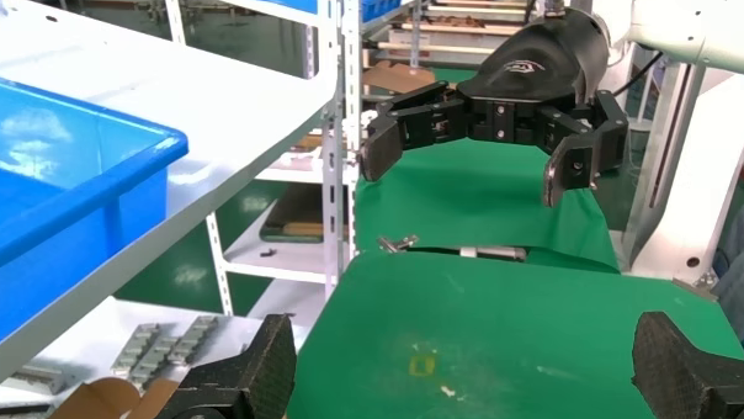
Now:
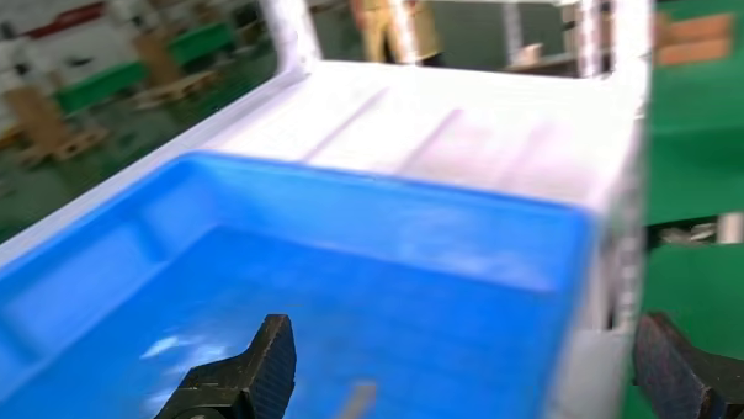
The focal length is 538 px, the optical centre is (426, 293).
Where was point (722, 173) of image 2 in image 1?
[454, 210]
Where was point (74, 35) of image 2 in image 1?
out of view
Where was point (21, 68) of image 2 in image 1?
out of view
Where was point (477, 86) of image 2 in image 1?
[171, 53]
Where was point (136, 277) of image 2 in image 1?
out of view
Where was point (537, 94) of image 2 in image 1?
[226, 69]
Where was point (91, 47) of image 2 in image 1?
out of view
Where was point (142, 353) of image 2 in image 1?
out of view
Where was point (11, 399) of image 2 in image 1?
out of view
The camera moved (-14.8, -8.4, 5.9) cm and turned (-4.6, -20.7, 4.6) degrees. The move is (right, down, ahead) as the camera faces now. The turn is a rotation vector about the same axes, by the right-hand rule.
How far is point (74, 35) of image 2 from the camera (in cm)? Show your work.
Match in image 1: out of view, so can't triangulate
Depth ~ 357.8 cm
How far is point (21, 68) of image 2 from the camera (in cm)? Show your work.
Match in image 1: out of view, so can't triangulate
Depth ~ 343.5 cm
